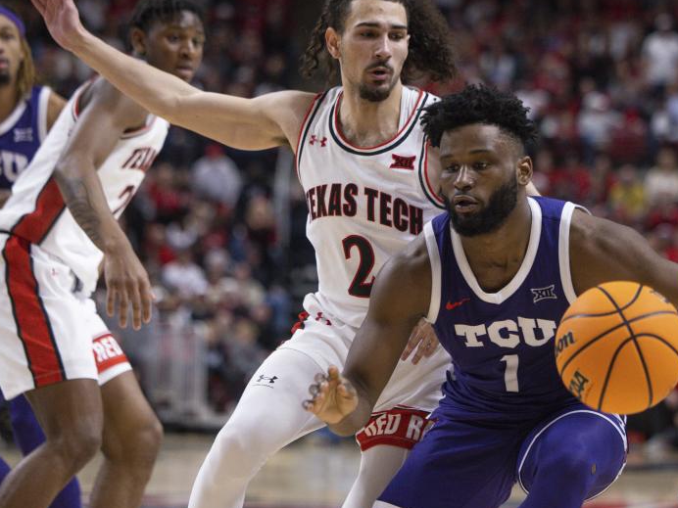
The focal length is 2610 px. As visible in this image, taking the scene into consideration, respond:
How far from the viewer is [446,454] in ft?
28.6

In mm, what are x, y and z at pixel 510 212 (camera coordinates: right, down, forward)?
(564, -135, 8569)

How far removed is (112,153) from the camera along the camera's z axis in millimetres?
11026

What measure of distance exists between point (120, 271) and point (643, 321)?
2.42 m

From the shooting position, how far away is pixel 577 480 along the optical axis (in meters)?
8.02

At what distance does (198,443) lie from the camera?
29.6 metres

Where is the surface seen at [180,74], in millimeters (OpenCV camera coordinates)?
(-680, -771, 11229)

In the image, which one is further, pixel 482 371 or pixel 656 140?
pixel 656 140

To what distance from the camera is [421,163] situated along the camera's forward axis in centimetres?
955

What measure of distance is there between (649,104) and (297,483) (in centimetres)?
1641

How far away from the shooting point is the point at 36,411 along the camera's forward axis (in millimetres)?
10338

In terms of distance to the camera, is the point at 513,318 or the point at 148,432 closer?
the point at 513,318

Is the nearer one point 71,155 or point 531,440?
point 531,440

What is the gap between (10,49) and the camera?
12020 millimetres

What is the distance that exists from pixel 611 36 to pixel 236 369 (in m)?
11.5

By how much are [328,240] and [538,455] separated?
1644 mm

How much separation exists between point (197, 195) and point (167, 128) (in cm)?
2517

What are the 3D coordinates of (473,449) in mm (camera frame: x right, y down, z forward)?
(449, 654, 8710)

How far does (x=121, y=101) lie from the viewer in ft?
35.7

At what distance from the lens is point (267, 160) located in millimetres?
38785

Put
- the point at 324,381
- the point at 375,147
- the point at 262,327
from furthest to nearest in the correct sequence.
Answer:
the point at 262,327 > the point at 375,147 > the point at 324,381

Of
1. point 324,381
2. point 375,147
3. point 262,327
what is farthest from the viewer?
point 262,327

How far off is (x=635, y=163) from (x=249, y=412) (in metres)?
26.5
